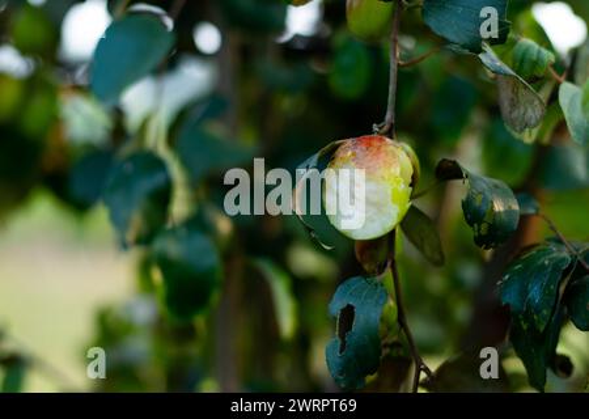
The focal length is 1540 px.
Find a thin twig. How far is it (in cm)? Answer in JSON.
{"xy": [403, 318], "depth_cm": 69.6}
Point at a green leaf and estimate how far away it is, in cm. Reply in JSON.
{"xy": [360, 334], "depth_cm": 66.2}
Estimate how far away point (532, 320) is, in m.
0.690
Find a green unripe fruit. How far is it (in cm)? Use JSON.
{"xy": [374, 187], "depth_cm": 63.1}
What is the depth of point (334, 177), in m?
0.640
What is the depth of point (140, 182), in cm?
89.4
